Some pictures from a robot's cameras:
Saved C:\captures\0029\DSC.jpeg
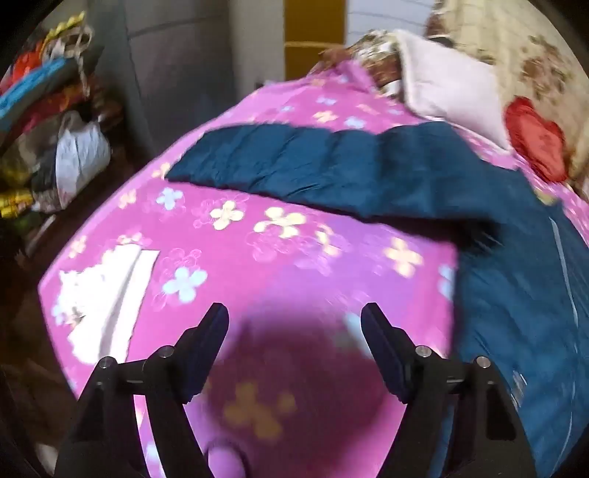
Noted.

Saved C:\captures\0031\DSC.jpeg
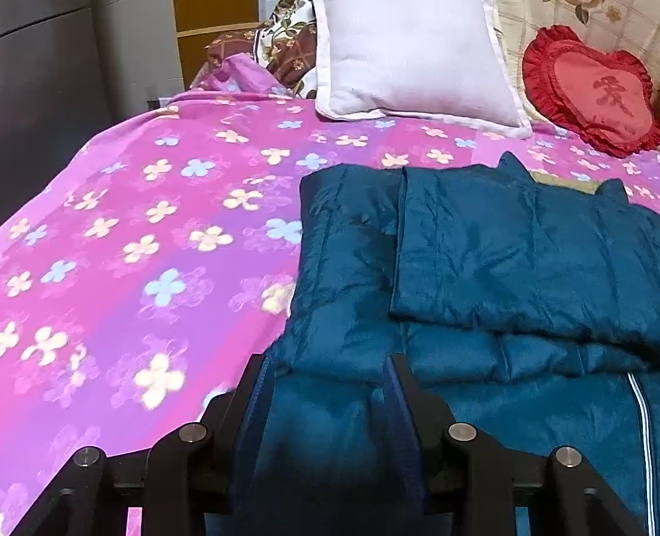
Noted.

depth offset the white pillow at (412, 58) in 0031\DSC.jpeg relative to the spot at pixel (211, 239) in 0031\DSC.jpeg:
23 cm
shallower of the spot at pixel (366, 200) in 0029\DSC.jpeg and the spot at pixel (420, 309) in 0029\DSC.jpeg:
the spot at pixel (420, 309) in 0029\DSC.jpeg
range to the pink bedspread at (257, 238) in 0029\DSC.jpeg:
21 cm
